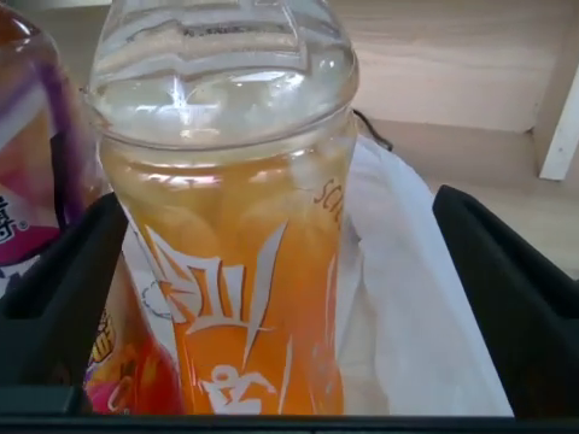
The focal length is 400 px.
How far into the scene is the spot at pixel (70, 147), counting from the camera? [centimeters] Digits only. 10.0
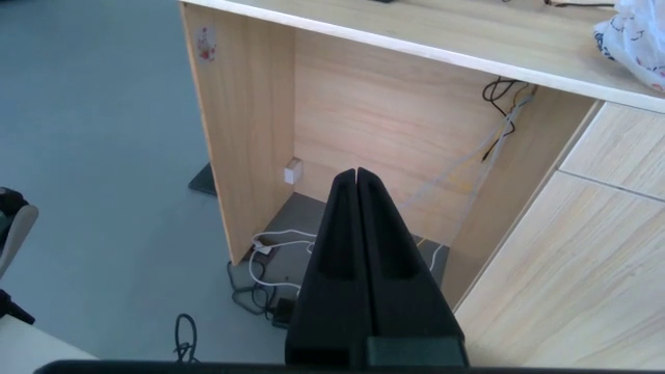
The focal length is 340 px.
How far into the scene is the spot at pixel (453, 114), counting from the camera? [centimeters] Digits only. 108.1
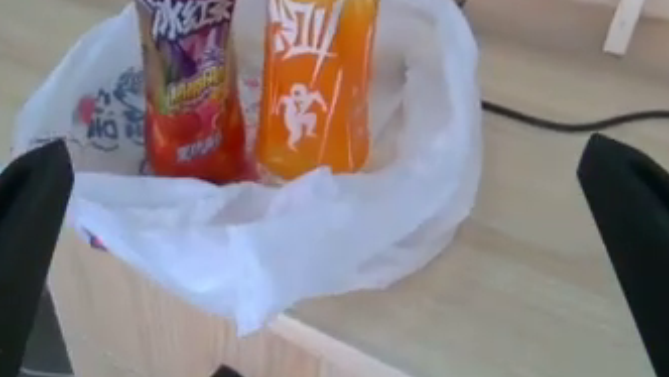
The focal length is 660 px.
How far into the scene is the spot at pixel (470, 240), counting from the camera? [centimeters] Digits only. 39.2
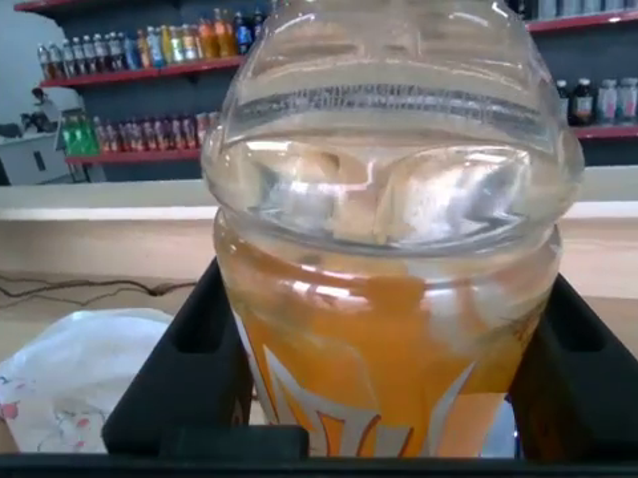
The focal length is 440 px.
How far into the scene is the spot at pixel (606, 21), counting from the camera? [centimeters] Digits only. 158.2
